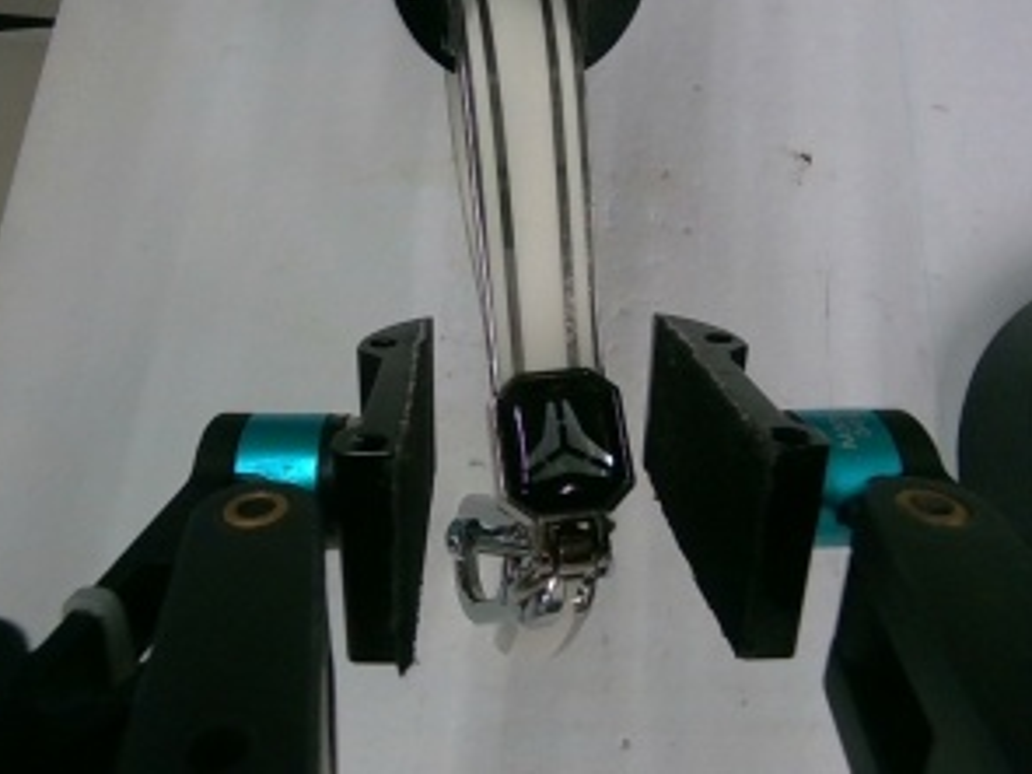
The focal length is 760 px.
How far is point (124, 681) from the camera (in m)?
0.06
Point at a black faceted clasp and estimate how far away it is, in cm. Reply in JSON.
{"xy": [561, 415], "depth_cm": 9.3}
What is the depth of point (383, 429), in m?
0.08
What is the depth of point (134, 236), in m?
0.24
